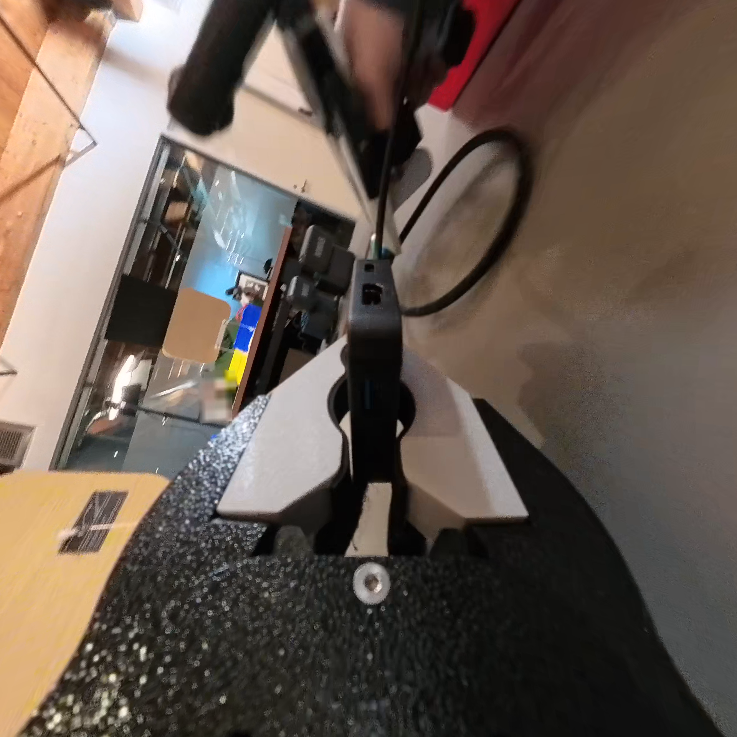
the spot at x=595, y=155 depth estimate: 0.13 meters
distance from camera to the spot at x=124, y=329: 1.31 meters
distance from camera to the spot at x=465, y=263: 0.20 meters
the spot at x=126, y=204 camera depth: 3.22 meters
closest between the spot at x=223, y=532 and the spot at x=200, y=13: The spot at x=223, y=532
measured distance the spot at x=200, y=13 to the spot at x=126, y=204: 2.30 meters
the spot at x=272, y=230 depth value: 3.77 meters
